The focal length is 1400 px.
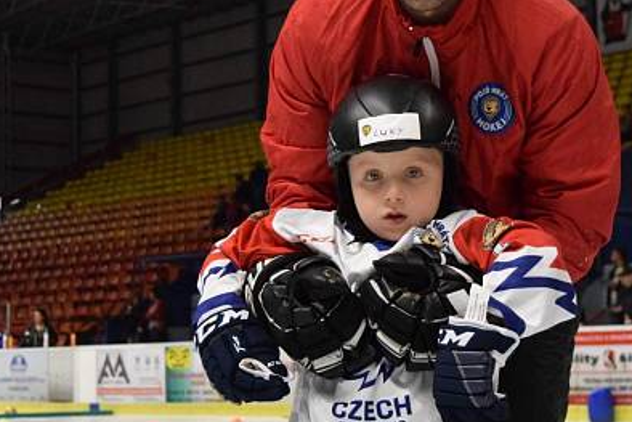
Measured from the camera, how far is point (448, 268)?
99.0 inches

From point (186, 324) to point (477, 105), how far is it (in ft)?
82.7

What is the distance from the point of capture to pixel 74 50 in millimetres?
41860

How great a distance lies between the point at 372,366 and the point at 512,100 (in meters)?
0.61

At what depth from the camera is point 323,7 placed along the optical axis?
2.86 meters

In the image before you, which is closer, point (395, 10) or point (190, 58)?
point (395, 10)

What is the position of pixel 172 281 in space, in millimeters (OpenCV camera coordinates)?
(-2880, 1416, 27975)

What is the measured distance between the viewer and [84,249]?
32372 millimetres

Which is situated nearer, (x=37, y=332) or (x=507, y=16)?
(x=507, y=16)

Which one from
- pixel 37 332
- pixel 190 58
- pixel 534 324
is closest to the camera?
pixel 534 324

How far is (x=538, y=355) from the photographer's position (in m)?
2.71

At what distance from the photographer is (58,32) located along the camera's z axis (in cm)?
4020

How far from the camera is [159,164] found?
3631 cm

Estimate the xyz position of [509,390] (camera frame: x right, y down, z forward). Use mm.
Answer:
(374, 347, 2701)

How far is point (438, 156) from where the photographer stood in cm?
267

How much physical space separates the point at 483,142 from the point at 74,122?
3984 cm

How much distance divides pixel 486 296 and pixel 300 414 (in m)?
0.47

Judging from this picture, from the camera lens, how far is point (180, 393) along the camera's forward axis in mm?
20008

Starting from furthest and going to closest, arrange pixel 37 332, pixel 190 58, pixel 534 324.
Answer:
pixel 190 58 → pixel 37 332 → pixel 534 324

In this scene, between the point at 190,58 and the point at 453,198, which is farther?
the point at 190,58

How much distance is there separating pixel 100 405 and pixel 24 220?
1674cm

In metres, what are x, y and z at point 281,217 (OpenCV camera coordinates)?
(-0.07, 0.01, 2.67)

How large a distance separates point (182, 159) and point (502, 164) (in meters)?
33.2
